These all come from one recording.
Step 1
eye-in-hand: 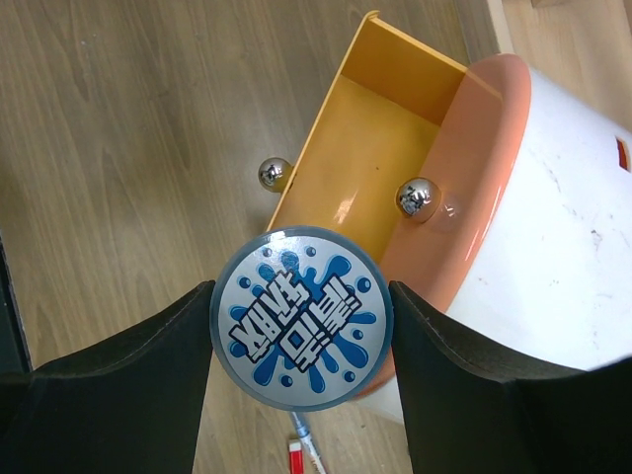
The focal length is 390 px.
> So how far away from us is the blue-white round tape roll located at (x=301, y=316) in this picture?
Its depth is about 5.1 inches.
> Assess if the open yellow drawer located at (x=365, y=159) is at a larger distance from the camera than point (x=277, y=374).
Yes
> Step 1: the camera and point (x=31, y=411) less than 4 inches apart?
Yes
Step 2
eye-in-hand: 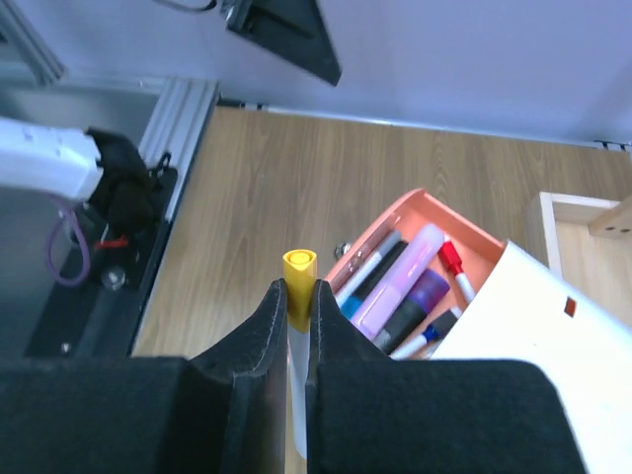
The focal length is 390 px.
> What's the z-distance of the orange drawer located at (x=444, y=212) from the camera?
Somewhere near 13.6 inches.
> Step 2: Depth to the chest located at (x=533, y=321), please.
I'd estimate 9.8 inches.
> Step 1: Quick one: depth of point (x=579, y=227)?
It's 6.4 inches away.
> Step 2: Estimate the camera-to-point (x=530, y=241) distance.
Its depth is about 21.4 inches.
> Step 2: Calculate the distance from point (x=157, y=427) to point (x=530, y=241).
It comes to 23.7 inches.
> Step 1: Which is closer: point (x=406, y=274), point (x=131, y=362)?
It's point (x=131, y=362).
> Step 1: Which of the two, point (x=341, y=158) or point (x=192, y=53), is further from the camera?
Looks like point (x=192, y=53).
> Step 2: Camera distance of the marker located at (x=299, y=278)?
Depth: 5.3 inches.
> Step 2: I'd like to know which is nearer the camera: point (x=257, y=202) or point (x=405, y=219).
The nearer one is point (x=405, y=219).
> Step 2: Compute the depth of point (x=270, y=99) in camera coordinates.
Estimated at 27.7 inches.
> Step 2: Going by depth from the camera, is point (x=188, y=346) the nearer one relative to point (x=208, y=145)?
Yes
